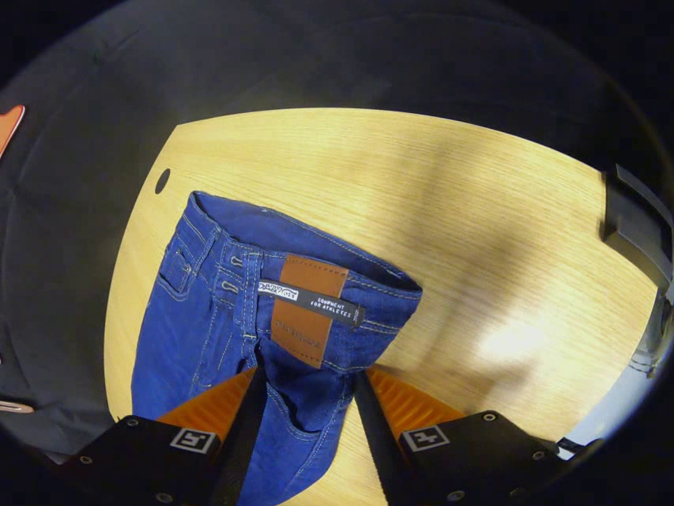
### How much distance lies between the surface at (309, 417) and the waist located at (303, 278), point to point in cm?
10.3 centimetres

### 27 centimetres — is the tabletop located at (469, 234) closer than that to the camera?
Yes

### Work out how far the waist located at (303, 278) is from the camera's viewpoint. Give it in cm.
13.9 centimetres

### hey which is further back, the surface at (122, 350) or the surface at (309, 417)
The surface at (122, 350)

